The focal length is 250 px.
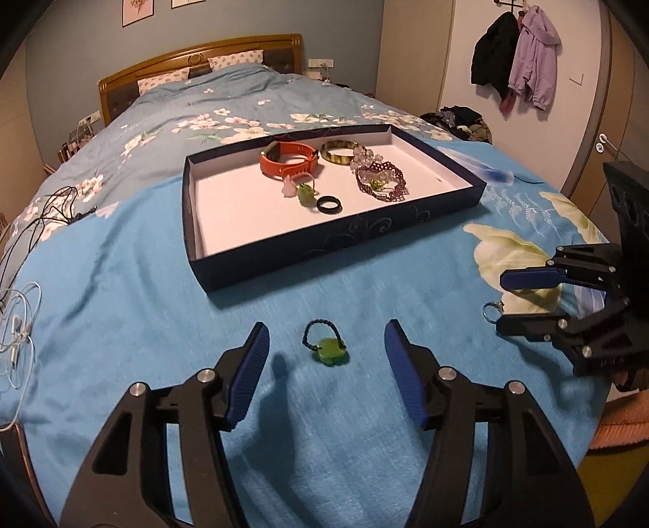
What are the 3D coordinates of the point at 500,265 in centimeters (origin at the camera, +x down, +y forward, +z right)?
(0.2, 18.9, 15.9)

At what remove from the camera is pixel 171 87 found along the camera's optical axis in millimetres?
1186

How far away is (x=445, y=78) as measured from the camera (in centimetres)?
140.6

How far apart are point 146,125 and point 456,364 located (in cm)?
105.9

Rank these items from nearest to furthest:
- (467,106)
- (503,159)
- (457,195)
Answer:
1. (457,195)
2. (503,159)
3. (467,106)

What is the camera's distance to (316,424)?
106 millimetres

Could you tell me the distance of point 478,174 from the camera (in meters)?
0.32

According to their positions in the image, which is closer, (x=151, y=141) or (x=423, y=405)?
(x=423, y=405)

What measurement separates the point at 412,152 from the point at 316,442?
1.166ft

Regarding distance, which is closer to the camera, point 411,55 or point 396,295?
point 396,295

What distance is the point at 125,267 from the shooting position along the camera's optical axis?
0.16 m

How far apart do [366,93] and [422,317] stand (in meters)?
2.78

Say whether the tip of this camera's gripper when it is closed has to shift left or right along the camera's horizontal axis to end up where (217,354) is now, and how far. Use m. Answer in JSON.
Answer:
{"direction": "left", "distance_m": 0.063}

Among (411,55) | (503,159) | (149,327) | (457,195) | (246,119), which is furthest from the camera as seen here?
(411,55)

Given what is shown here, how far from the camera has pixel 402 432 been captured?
0.339 feet

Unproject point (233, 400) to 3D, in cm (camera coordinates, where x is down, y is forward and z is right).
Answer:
(4.3, 6.6, -2.9)

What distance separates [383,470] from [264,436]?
62 mm

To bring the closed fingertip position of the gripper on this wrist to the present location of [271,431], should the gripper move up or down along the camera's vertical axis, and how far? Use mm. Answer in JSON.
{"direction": "down", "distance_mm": 49}

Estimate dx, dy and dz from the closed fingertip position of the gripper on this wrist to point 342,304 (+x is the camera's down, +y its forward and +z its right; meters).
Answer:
(-0.008, 0.027, 0.010)

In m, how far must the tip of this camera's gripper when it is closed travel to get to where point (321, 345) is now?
0.01

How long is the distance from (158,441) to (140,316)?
11.9 centimetres

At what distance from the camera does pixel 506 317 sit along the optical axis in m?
0.13

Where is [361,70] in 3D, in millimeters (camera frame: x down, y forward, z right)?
(-1954, 1985, 354)

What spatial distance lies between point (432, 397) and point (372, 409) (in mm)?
58

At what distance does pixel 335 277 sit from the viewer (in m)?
0.17

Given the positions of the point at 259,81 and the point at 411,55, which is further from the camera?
the point at 411,55

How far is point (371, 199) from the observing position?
0.785ft
